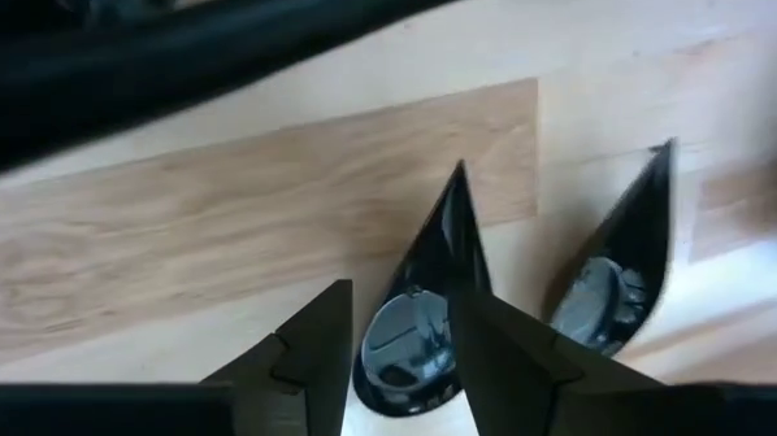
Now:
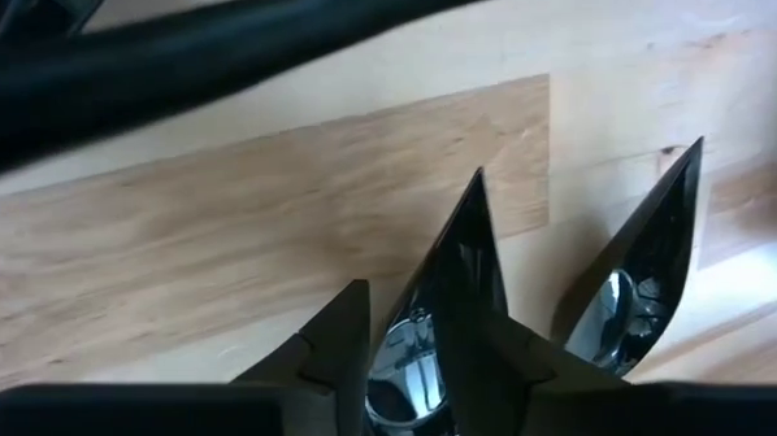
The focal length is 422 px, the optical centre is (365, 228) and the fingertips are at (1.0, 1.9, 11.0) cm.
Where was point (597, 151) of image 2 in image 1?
[584, 148]
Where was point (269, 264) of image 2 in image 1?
[285, 239]
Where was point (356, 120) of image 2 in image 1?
[363, 116]
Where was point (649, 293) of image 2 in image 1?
[633, 282]
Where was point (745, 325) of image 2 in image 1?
[744, 318]
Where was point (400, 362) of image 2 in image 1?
[397, 334]
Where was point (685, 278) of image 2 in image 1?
[664, 268]
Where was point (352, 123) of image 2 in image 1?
[359, 119]
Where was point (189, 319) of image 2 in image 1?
[216, 284]
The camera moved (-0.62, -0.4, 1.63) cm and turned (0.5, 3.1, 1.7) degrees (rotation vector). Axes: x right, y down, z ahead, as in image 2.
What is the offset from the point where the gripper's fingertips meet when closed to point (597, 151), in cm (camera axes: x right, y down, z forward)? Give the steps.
Same point in image 1: (584, 148)
Lens distortion: small
Corrected for the turn = (584, 148) rotated by (-0.5, -3.1, -1.7) degrees = (553, 148)
Shift in x = 553 - 597 = -44 px
Pixels from centre = 553 - 365 = 188 px
Depth = (focal length * move right - pixels from centre * move ahead) / shift = (422 * (-0.62) - 188 * 1.63) / (-44) = (-261.64 - 306.44) / (-44) = -568.08 / (-44) = 12.9 cm
Right of the camera = (x - centre x) * depth / focal length = (597 - 365) * 12.9 / 422 = 7.1 cm
Down from the camera = (y - centre y) * depth / focal length = (151 - 228) * 12.9 / 422 = -2.4 cm
From the fingertips = (right, down, depth) - fingertips = (7.1, -2.4, 12.9) - (1.0, 1.9, 11.0) = (6.1, -4.3, 1.9) cm
Is that point where the fingertips would close? no
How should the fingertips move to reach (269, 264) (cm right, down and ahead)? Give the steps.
Same point in image 1: (285, 239)
Lens distortion: small
Corrected for the turn = (285, 239) rotated by (-0.5, -3.1, -1.7) degrees = (261, 246)
Shift in y = 246 - 264 = -18 px
Pixels from centre = 246 - 228 = 18 px
Depth = (focal length * move down - pixels from centre * move ahead) / shift = (422 * (-0.4) - 18 * 1.63) / (-18) = (-168.8 - 29.34) / (-18) = -198.14 / (-18) = 11.0 cm
Right of the camera = (x - centre x) * depth / focal length = (269 - 365) * 11.0 / 422 = -2.5 cm
Down from the camera = (y - centre y) * depth / focal length = (264 - 228) * 11.0 / 422 = 0.9 cm
From the fingertips = (right, down, depth) - fingertips = (-2.5, 0.9, 11.0) - (1.0, 1.9, 11.0) = (-3.5, -1.0, 0.0) cm
Is that point where the fingertips would close? maybe
